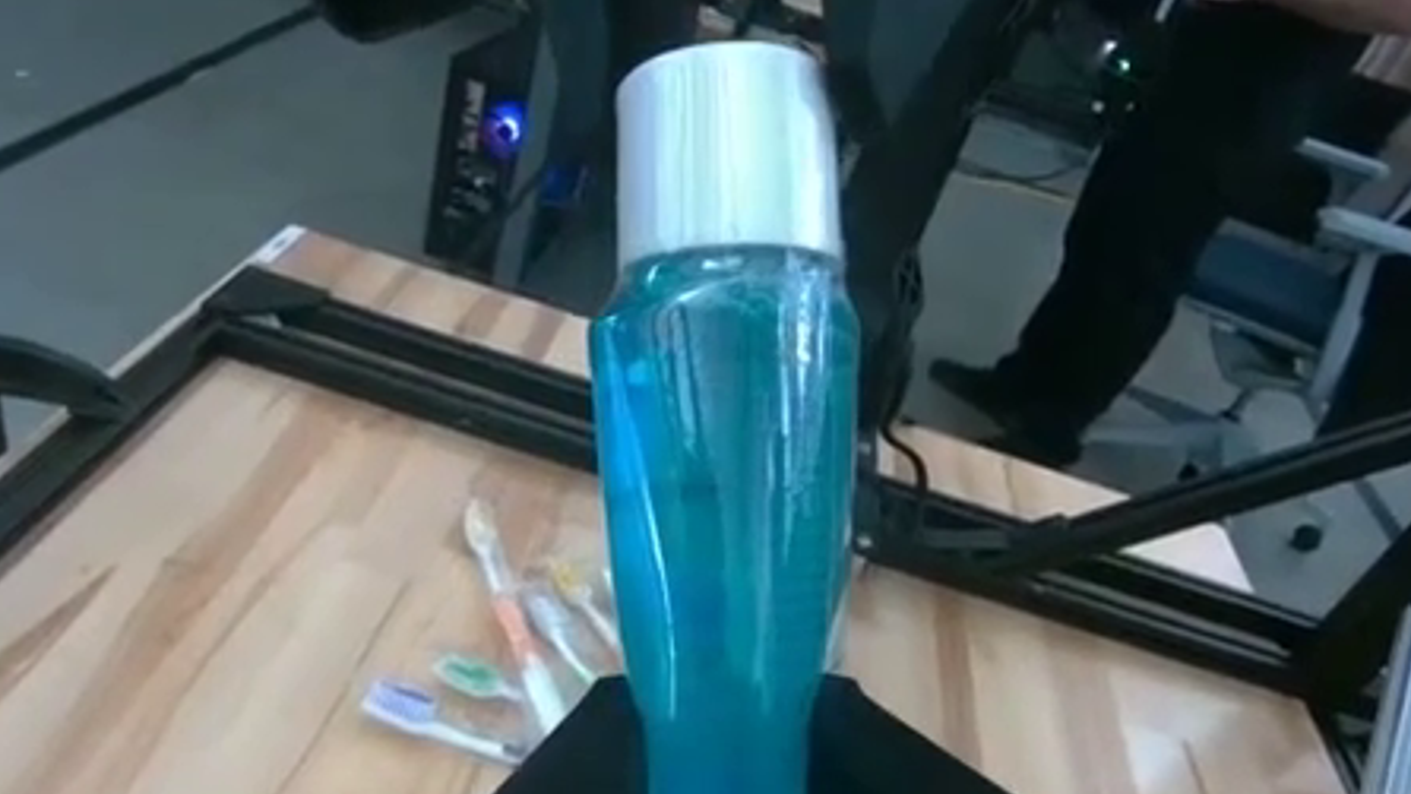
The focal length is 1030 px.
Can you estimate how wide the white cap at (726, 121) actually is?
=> 20 millimetres
